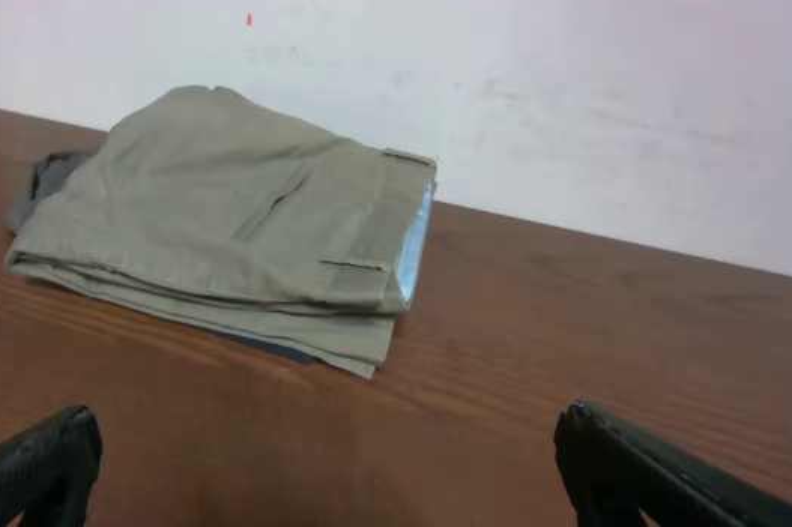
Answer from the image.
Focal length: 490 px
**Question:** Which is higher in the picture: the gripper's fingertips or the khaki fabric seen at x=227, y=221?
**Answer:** The khaki fabric seen at x=227, y=221

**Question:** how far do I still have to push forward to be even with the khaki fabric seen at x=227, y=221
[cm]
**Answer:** About 26.9 centimetres

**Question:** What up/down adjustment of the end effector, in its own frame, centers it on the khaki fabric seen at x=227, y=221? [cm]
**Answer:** 6.4 centimetres down

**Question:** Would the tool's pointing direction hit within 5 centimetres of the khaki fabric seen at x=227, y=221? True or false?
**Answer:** False

